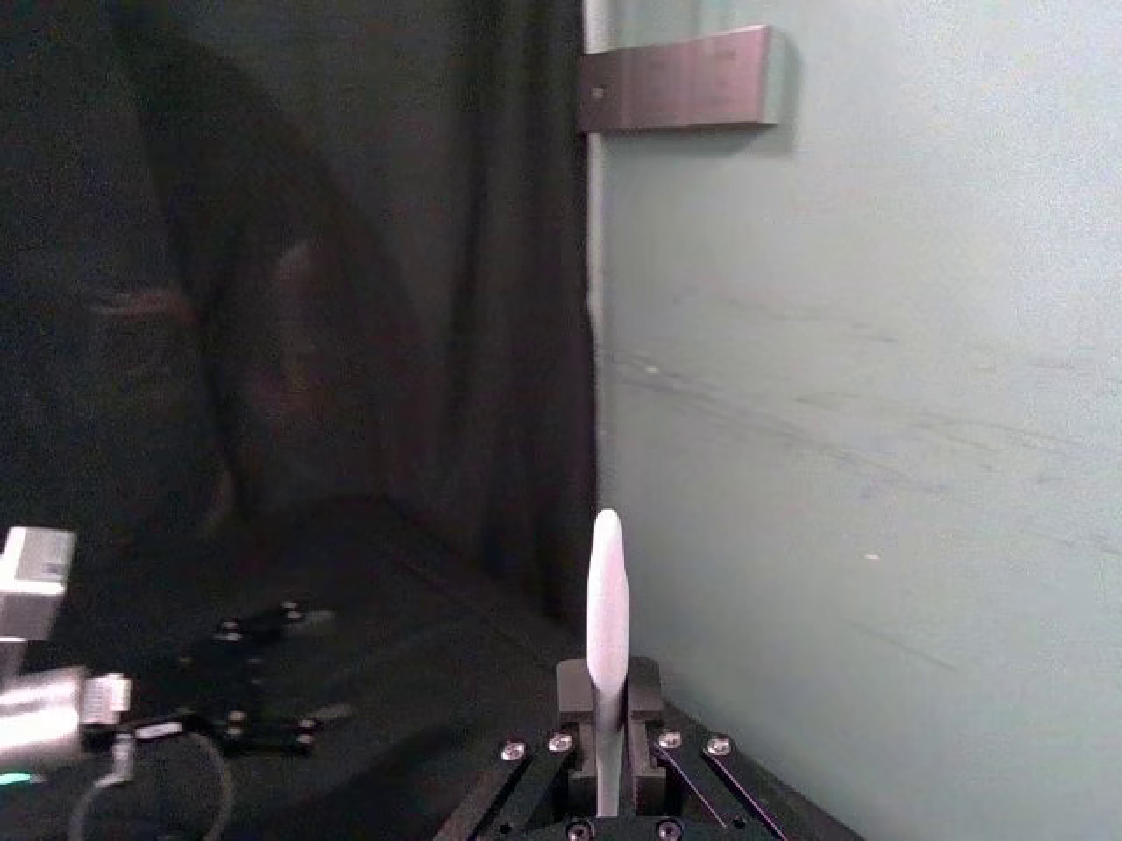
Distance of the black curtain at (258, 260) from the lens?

around 817 mm

